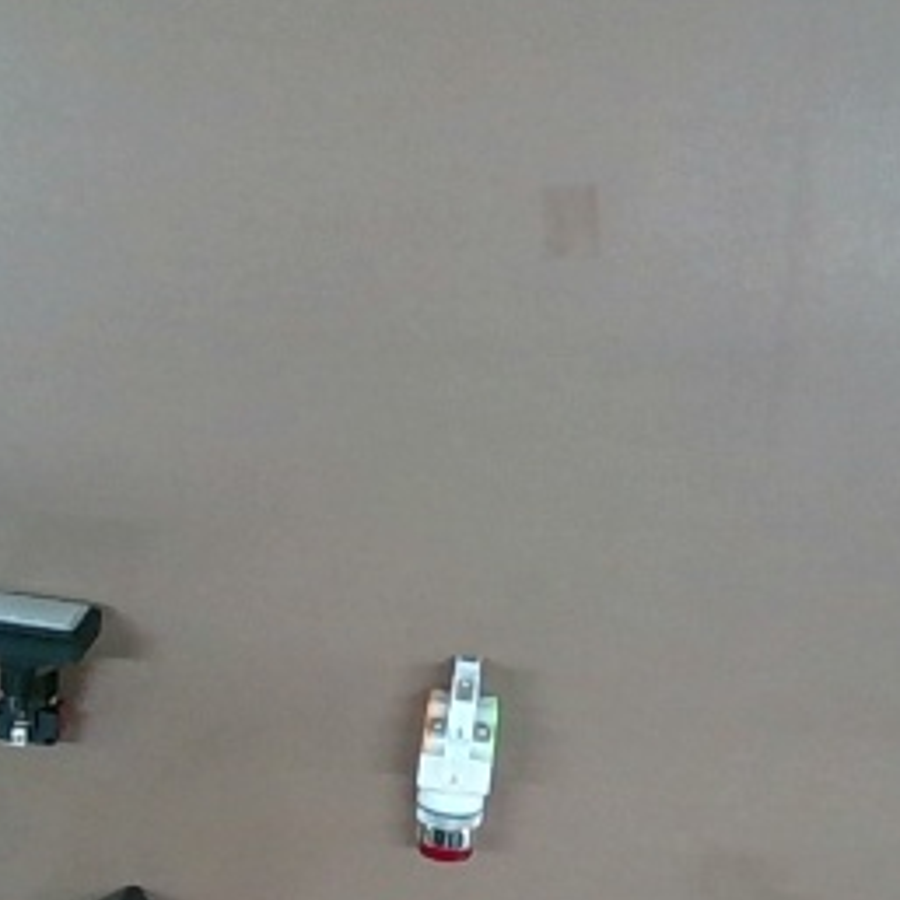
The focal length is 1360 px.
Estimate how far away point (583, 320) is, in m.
0.575
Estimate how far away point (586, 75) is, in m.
0.563
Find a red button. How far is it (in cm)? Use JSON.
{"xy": [457, 772], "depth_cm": 55.9}
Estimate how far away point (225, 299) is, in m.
0.572
